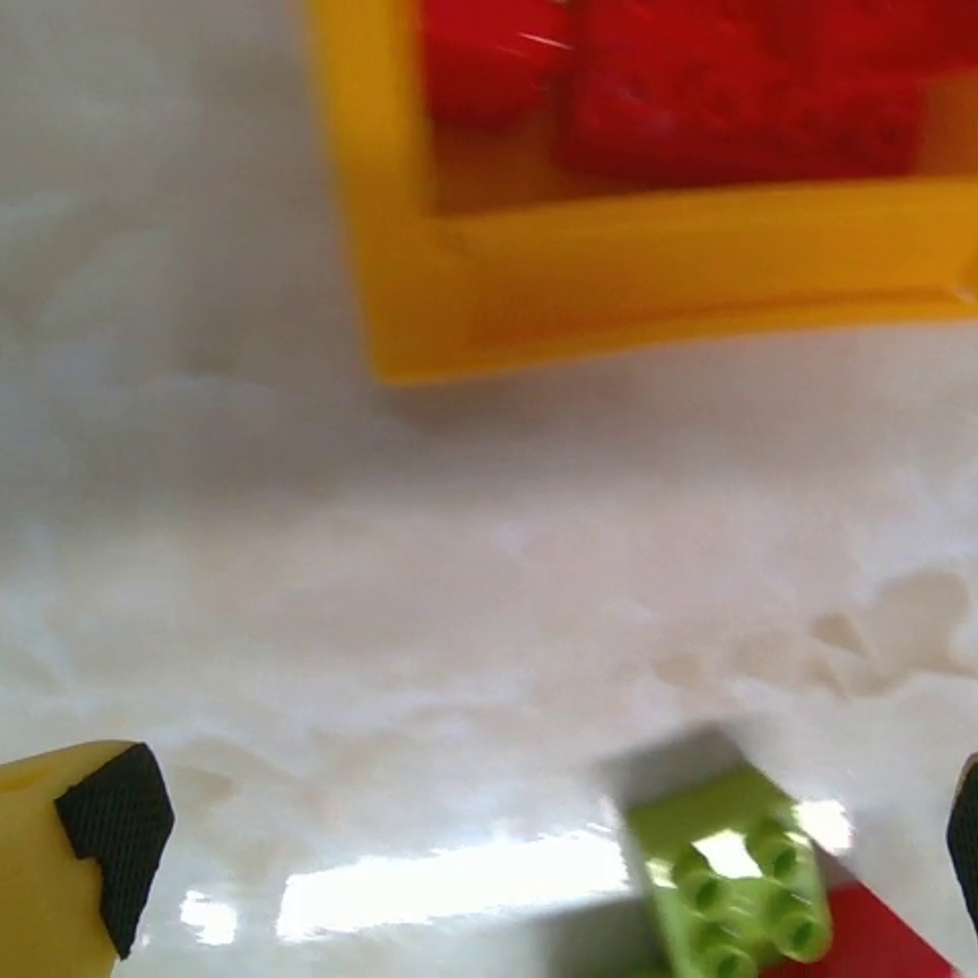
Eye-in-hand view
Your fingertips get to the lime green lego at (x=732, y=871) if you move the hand 3.4 centimeters right, 6.0 centimeters down and 3.7 centimeters forward.
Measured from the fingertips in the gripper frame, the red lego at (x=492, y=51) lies 1.0 centimeters left, 7.9 centimeters up and 6.9 centimeters forward.
